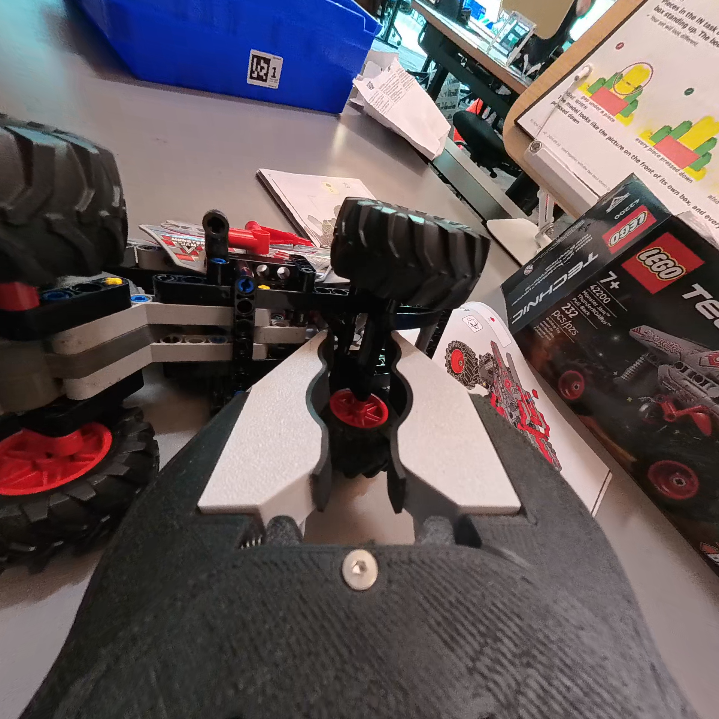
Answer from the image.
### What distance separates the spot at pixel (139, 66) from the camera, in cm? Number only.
27.5

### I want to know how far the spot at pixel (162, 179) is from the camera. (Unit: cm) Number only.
22.6

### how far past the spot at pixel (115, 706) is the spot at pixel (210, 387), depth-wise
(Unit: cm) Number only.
10.9

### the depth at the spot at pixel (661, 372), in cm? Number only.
22.4

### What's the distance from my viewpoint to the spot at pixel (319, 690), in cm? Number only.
3.8

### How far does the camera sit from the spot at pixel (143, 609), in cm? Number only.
4.8

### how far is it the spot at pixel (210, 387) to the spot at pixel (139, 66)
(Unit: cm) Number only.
33.4

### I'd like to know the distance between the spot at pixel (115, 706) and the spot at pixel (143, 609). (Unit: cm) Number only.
1.2

